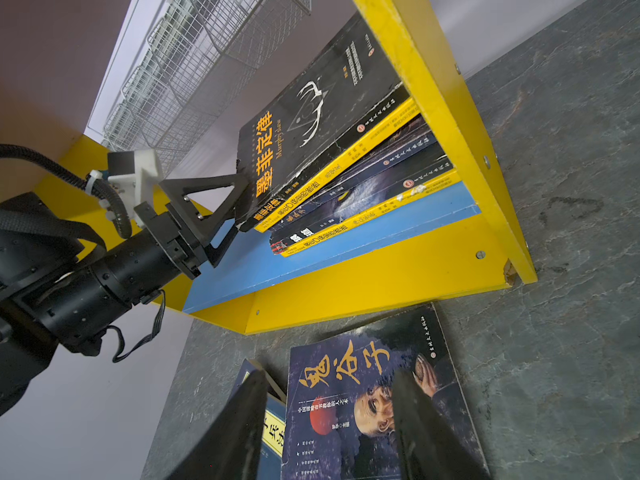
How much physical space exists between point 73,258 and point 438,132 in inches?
12.14

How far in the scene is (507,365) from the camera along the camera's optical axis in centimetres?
25.0

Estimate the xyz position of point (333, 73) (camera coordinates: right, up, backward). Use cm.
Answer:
(1.3, 14.6, -24.8)

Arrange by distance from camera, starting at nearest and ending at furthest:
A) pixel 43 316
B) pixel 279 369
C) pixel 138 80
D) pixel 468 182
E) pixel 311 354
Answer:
1. pixel 468 182
2. pixel 43 316
3. pixel 311 354
4. pixel 279 369
5. pixel 138 80

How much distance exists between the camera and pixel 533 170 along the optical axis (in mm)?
307

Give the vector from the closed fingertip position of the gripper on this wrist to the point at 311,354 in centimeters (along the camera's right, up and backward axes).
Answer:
(-1.3, -9.9, -28.0)

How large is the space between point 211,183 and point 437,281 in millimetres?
275

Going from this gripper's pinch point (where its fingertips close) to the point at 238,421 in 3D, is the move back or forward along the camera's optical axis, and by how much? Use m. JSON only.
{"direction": "back", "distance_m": 0.025}

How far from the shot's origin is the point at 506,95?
0.377 metres

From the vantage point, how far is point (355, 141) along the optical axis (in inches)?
8.27

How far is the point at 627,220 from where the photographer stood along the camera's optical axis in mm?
232

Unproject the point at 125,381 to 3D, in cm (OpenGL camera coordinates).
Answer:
(-47.4, -32.3, -68.1)

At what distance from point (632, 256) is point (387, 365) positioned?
240mm

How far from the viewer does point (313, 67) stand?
280 millimetres

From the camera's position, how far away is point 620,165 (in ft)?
0.824

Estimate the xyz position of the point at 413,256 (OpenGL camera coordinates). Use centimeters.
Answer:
(12.8, -2.0, -36.5)

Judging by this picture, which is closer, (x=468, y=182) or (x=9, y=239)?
(x=468, y=182)

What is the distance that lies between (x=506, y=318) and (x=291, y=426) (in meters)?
0.268

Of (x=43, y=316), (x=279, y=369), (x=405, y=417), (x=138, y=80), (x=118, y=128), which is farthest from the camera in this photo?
(x=118, y=128)

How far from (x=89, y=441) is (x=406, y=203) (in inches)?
32.39

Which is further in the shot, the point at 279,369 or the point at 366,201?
the point at 279,369

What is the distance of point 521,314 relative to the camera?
25.9 cm

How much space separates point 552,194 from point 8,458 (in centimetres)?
98.1

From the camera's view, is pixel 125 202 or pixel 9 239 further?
pixel 125 202

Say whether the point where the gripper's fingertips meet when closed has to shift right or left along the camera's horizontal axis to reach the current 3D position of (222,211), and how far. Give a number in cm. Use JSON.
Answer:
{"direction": "left", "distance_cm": 9.6}

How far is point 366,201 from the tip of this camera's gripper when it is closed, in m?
0.163

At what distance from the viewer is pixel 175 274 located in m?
0.284
